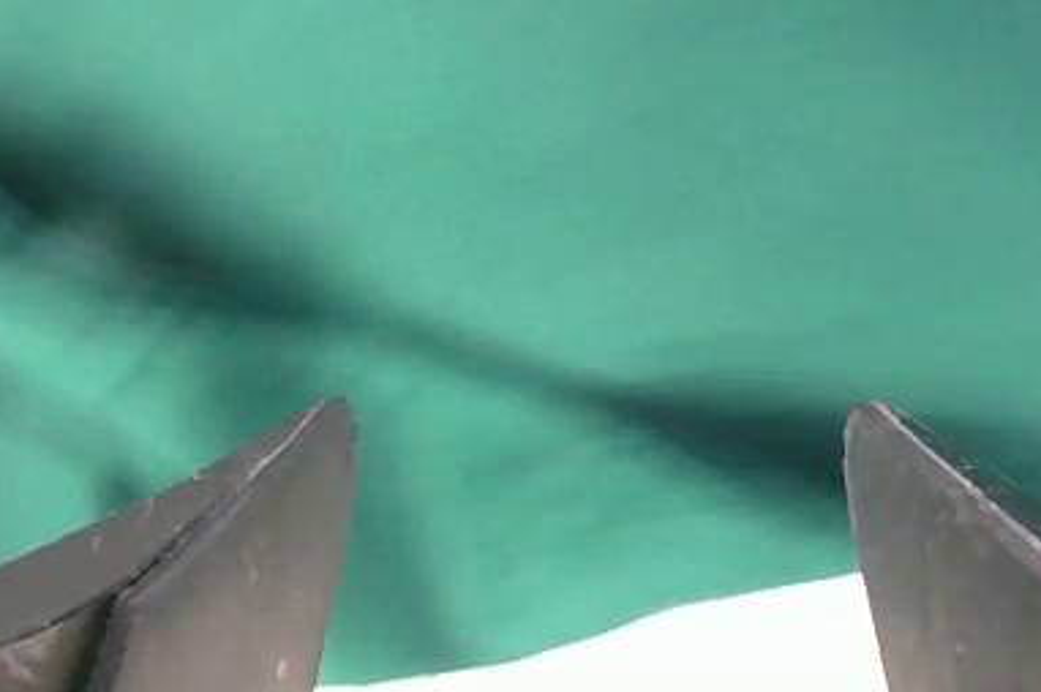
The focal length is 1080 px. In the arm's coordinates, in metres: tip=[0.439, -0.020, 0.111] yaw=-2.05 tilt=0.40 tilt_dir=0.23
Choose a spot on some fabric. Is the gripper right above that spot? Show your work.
Fabric: pixel (625, 50)
Where the gripper would land: (725, 141)
Offset right in the image ≈ -0.022 m
Offset up in the image ≈ 0.019 m
Image right, in the arm's axes = (cos(yaw), sin(yaw)) = (cos(-2.05), sin(-2.05)) = (-0.461, -0.887)
Image up, in the arm's axes = (-sin(yaw), cos(yaw)) = (0.887, -0.461)
Move = offset right × image right + offset up × image up = -0.022 × (-0.461, -0.887) + 0.019 × (0.887, -0.461) = (0.027, 0.011) m
New position = tip + move = (0.439, -0.020) + (0.027, 0.011) = (0.466, -0.009) m
Length of the move = √(0.027² + 0.011²) = 0.029 m
Lined up (within 0.02 m)? 0.029 ≥ 0.02, so no
